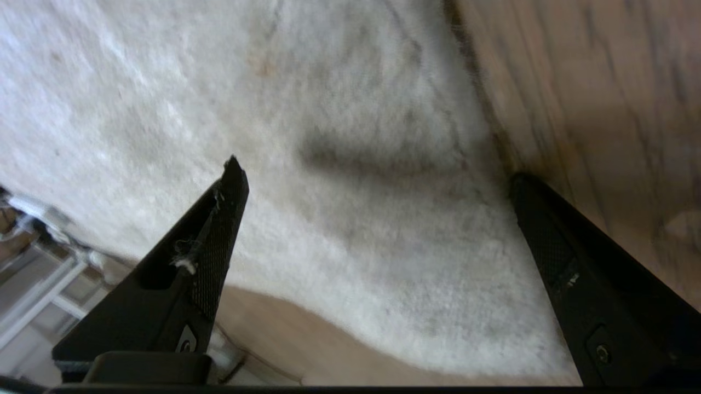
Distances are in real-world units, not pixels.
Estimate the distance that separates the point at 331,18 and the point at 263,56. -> 3.4 cm
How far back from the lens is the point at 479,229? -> 13.8 cm
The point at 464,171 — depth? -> 11.9 cm
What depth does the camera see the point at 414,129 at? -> 11.0 cm
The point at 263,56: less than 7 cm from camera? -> no
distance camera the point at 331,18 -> 9.2 cm
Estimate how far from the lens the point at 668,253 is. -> 11.1 cm
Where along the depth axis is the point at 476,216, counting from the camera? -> 13.3 cm
